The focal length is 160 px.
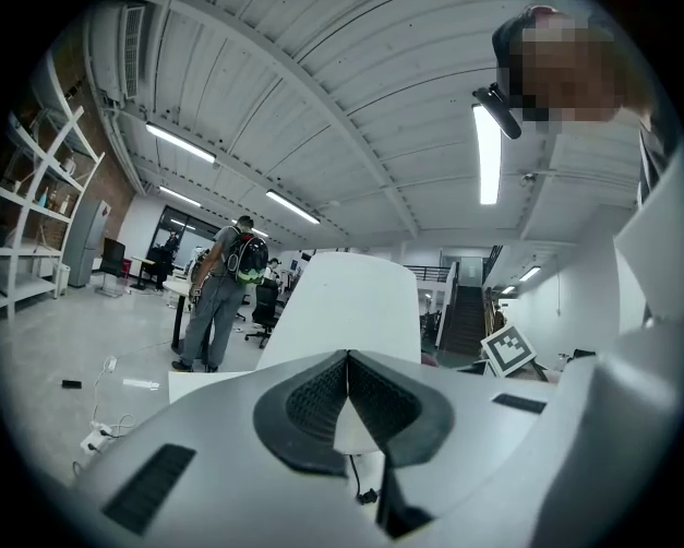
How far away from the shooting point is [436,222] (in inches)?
112.29

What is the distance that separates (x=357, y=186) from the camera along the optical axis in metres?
2.506

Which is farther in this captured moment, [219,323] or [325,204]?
[325,204]

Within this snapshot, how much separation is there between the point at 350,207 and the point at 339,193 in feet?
1.462

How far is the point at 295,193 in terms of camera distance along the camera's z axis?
10.202ft

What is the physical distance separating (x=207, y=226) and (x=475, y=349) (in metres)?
8.831

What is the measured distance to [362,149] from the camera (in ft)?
5.286

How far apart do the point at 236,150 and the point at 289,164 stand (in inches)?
37.99

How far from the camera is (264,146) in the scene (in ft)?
6.377

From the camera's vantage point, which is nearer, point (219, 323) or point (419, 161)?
point (219, 323)

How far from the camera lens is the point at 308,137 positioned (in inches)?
67.67

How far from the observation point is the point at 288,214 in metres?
4.005

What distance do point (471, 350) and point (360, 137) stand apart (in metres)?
5.424

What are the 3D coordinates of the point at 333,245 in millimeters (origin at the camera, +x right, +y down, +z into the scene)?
(-257, -849, 4748)

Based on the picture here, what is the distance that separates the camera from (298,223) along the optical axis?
14.434 feet

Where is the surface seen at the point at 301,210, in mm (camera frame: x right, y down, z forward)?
(-776, -1225, 2982)

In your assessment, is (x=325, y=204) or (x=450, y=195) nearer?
(x=450, y=195)
